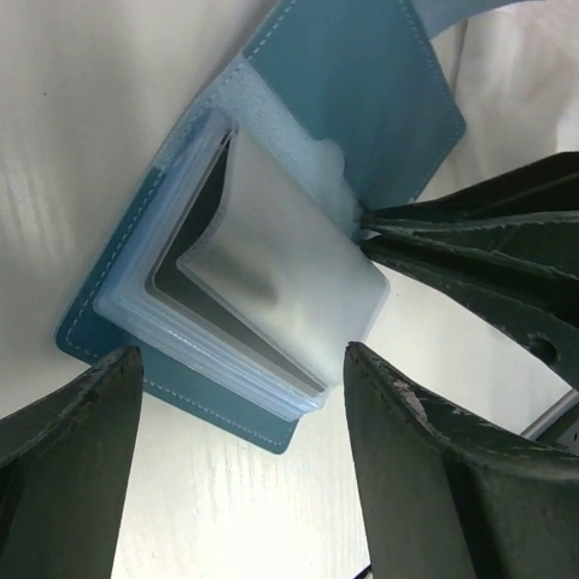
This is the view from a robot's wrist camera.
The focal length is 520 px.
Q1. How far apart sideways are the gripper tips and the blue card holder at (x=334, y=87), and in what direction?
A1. right by 3.2 centimetres

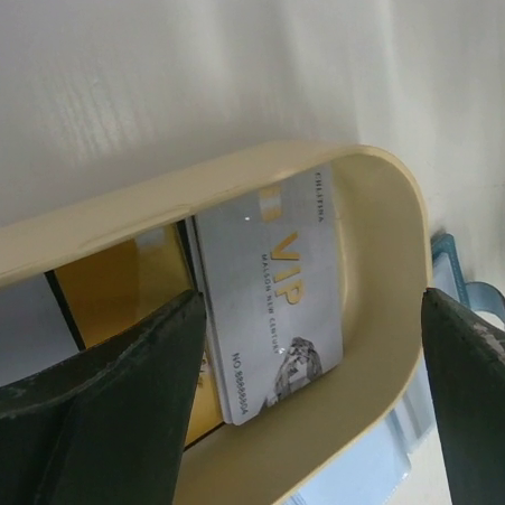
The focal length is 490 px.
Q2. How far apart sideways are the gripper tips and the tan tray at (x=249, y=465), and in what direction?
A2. left by 2.1 centimetres

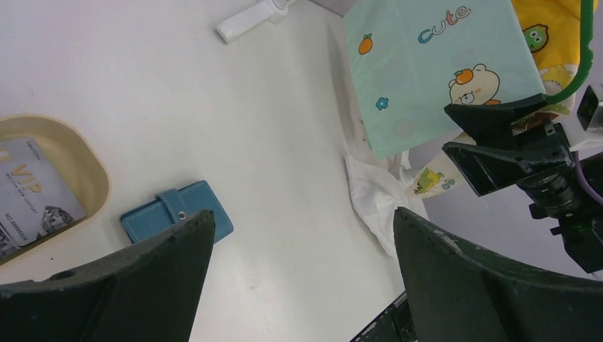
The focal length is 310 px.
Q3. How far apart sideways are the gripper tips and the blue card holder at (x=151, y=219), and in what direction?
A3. left by 15.5 centimetres

